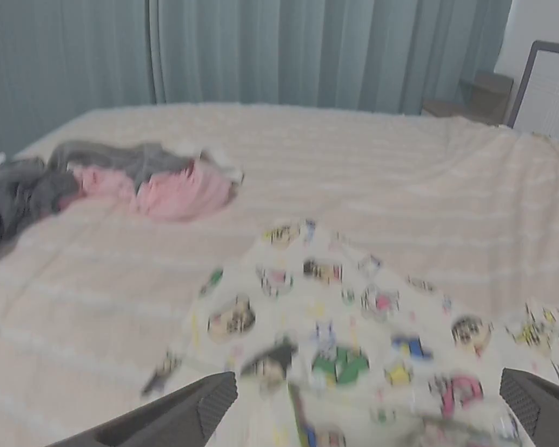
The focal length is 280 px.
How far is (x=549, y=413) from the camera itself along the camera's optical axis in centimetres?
4.0

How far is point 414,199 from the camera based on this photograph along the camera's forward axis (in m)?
0.465

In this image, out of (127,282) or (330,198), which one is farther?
(330,198)

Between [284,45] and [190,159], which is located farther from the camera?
[284,45]

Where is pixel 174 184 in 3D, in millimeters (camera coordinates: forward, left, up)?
(448, 166, 60)

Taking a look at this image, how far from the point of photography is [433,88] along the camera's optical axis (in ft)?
4.207

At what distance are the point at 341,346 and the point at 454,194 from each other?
0.399 metres

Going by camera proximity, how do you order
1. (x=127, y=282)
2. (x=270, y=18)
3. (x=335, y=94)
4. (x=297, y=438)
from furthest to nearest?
(x=335, y=94)
(x=270, y=18)
(x=127, y=282)
(x=297, y=438)

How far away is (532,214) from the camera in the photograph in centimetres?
36.0

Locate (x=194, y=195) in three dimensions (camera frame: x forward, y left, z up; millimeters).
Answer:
(440, 131, 43)

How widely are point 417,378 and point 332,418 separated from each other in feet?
0.279

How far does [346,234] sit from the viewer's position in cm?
39.5

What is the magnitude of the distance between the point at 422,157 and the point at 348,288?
504mm

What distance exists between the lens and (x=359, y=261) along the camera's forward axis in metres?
0.346

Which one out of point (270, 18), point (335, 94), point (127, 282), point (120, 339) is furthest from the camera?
point (335, 94)

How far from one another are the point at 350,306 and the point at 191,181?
1.007 feet

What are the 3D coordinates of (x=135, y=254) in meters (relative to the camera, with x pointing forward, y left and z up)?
(0.388, 0.203, -0.040)

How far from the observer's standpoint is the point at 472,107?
116.0 centimetres

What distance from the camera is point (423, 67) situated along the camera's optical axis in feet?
3.977

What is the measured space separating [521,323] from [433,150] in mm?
578

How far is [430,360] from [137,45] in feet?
5.497

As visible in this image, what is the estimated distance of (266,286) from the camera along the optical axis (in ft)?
1.067

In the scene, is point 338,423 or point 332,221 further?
point 332,221
